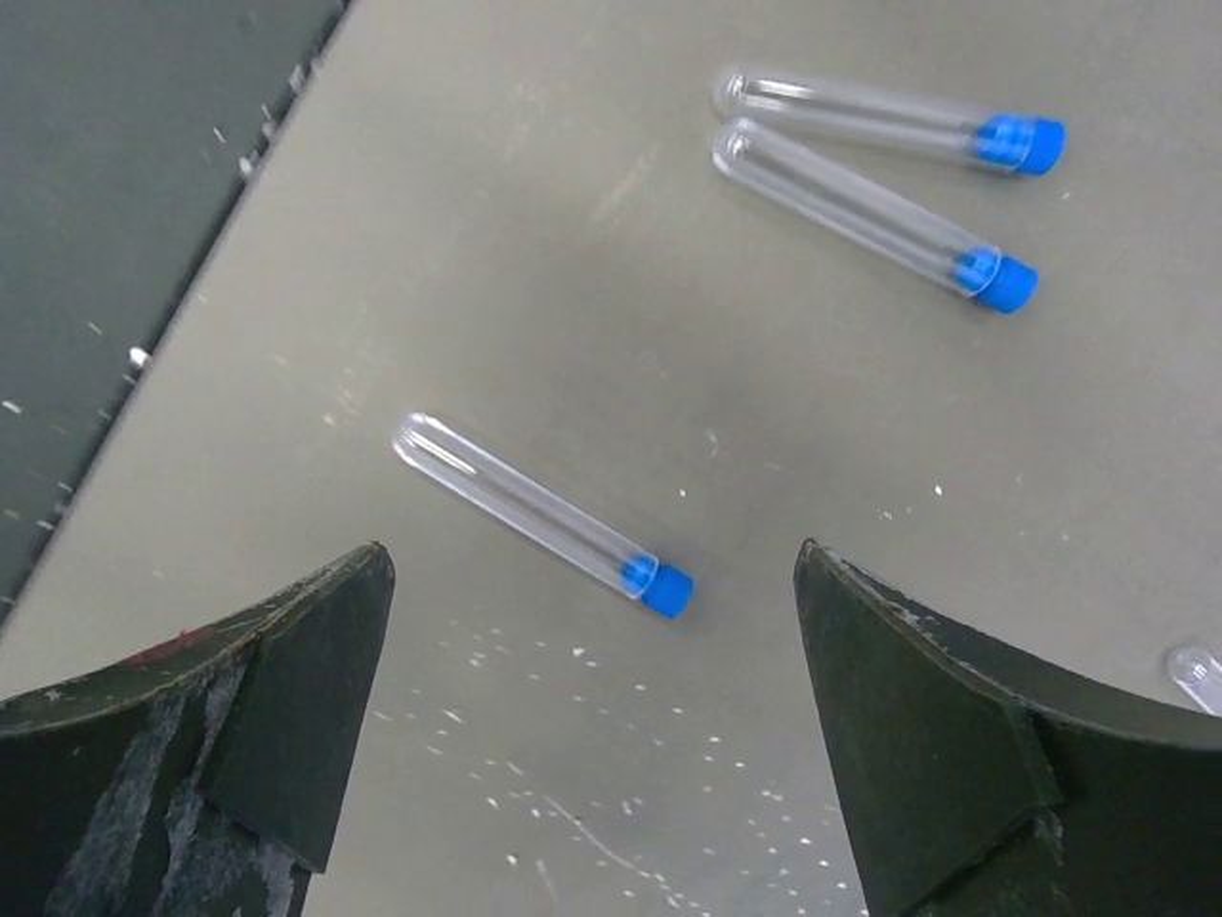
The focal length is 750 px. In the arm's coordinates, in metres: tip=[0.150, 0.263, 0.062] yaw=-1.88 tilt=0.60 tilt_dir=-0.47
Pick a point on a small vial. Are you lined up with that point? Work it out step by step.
Small vial: at (770, 163)
Going straight down, the gripper lands at: (573, 485)
Error right in the image ≈ 0.048 m
Error up in the image ≈ 0.081 m
Image right, in the arm's axes = (cos(yaw), sin(yaw)) = (cos(-1.88), sin(-1.88)) = (-0.304, -0.953)
Image up, in the arm's axes = (-sin(yaw), cos(yaw)) = (0.953, -0.304)
Move = error right * image right + error up * image up = 0.048 * (-0.304, -0.953) + 0.081 * (0.953, -0.304) = (0.063, -0.070) m
New position = tip + move = (0.150, 0.263) + (0.063, -0.070) = (0.213, 0.193) m
Distance to move = sqrt(0.063^2 + (-0.070)^2) = 0.094 m
Lined up (within 0.02 m)? 0.094 >= 0.02, so no
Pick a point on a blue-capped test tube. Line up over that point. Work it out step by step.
Blue-capped test tube: at (430, 447)
Going straight down, the gripper lands at: (573, 485)
Error right in the image ≈ -0.037 m
Error up in the image ≈ 0.011 m
Image right, in the arm's axes = (cos(yaw), sin(yaw)) = (cos(-1.88), sin(-1.88)) = (-0.304, -0.953)
Image up, in the arm's axes = (-sin(yaw), cos(yaw)) = (0.953, -0.304)
Move = error right * image right + error up * image up = -0.037 * (-0.304, -0.953) + 0.011 * (0.953, -0.304) = (0.022, 0.032) m
New position = tip + move = (0.150, 0.263) + (0.022, 0.032) = (0.172, 0.295) m
Distance to move = sqrt(0.022^2 + 0.032^2) = 0.039 m
Lined up already (within 0.02 m)? 0.039 >= 0.02, so no
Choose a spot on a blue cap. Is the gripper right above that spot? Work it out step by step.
Blue cap: at (1020, 144)
Going straight down, the gripper lands at: (573, 485)
Error right in the image ≈ 0.105 m
Error up in the image ≈ 0.087 m
Image right, in the arm's axes = (cos(yaw), sin(yaw)) = (cos(-1.88), sin(-1.88)) = (-0.304, -0.953)
Image up, in the arm's axes = (-sin(yaw), cos(yaw)) = (0.953, -0.304)
Move = error right * image right + error up * image up = 0.105 * (-0.304, -0.953) + 0.087 * (0.953, -0.304) = (0.051, -0.127) m
New position = tip + move = (0.150, 0.263) + (0.051, -0.127) = (0.201, 0.136) m
Distance to move = sqrt(0.051^2 + (-0.127)^2) = 0.137 m
Lined up (within 0.02 m)? 0.137 >= 0.02, so no
